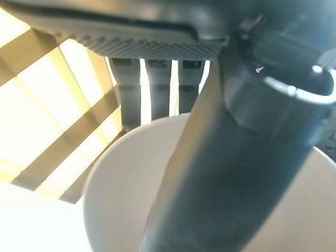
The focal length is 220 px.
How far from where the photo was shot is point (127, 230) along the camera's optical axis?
13.0 centimetres

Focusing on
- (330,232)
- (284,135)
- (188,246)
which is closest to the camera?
(284,135)

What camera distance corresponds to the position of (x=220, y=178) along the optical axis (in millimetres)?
60

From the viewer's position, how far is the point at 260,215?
6.4 centimetres

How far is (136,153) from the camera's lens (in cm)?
13.3

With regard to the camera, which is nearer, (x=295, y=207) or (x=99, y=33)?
(x=99, y=33)

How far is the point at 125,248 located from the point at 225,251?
6.9 cm

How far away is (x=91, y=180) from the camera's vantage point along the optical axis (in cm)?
12.8

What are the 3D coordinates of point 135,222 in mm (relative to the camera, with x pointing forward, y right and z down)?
(134, -19, 57)

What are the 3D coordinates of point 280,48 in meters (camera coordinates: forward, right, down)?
(0.053, 0.029, -0.020)

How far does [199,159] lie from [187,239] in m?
0.034

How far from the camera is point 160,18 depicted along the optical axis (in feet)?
0.179

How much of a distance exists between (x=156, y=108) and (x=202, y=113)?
3.15 inches

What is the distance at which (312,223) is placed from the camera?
12.1cm

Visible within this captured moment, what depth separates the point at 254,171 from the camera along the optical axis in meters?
0.056

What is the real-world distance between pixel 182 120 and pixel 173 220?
2.59 inches

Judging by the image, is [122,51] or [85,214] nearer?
[122,51]
